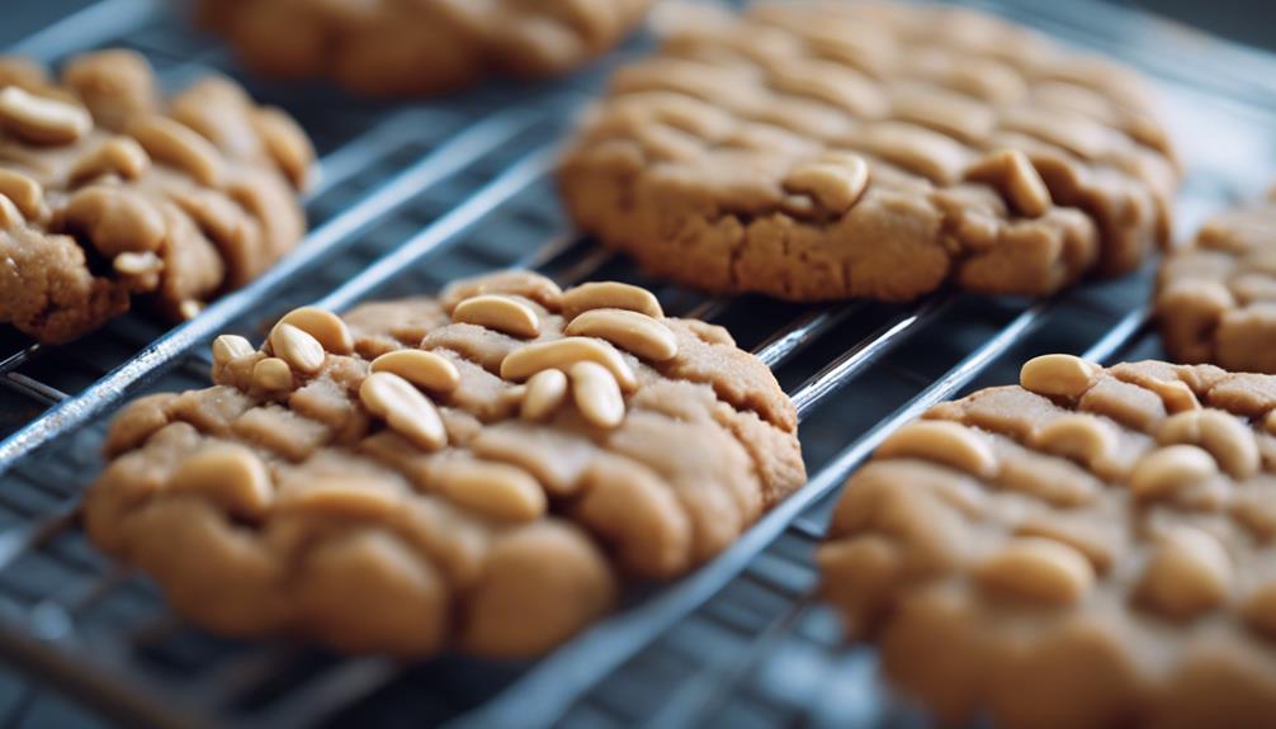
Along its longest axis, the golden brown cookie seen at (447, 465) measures 7 centimeters.
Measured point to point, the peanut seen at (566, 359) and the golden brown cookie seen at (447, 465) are 2 centimeters apart.
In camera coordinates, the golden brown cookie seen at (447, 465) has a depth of 22 centimeters.
